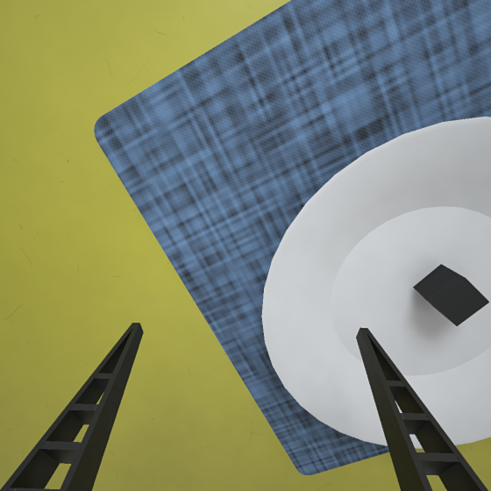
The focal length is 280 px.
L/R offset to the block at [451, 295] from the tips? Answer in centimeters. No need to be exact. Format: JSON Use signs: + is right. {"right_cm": 11}
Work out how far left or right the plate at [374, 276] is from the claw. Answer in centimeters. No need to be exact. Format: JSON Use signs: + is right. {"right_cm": 8}
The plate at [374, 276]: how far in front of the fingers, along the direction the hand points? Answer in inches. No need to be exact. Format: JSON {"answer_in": 2}
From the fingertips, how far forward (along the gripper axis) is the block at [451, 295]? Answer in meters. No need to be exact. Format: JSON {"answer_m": 0.03}
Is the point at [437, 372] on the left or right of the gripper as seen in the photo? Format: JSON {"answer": "right"}
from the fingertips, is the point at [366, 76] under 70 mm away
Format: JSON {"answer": false}
